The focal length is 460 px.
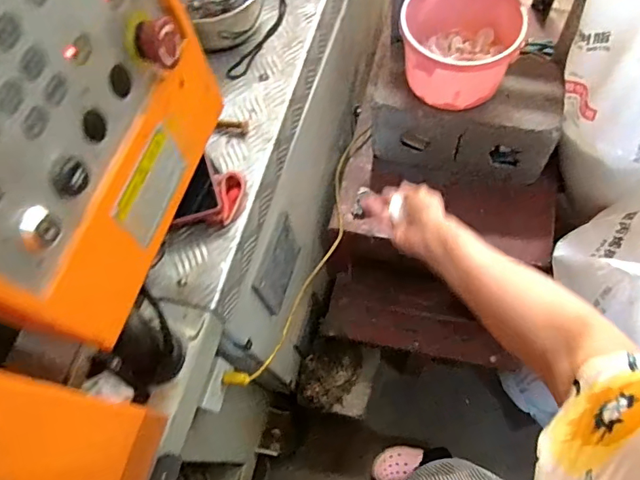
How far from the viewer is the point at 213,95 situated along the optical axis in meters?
0.506

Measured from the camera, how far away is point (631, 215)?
2.646 ft

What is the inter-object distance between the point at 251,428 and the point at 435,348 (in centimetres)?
51.4

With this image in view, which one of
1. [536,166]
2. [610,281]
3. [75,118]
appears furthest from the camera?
[536,166]

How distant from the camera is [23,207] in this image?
1.083ft

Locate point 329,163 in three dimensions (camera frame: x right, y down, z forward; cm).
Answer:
(2.8, -16.4, 105.0)

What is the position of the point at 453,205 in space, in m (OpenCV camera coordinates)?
(0.303, -0.073, 1.017)

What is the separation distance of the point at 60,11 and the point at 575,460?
1.385 ft

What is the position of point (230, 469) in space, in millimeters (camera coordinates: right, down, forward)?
(-216, 575, 1129)

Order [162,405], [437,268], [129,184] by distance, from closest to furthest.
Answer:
1. [129,184]
2. [437,268]
3. [162,405]

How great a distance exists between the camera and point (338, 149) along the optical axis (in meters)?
1.095

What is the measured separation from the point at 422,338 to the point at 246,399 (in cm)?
47.2

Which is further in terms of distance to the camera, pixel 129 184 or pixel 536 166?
pixel 536 166

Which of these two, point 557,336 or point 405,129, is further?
point 405,129

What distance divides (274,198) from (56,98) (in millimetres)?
422

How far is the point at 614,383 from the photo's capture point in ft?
0.857

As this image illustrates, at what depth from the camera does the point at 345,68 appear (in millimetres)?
1045

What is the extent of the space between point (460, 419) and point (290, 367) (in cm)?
51.9

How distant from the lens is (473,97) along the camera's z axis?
856mm

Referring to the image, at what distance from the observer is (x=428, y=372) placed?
121.3 cm

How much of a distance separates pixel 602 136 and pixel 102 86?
32.35 inches

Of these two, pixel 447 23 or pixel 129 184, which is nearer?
pixel 129 184

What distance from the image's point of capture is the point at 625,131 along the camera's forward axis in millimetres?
809
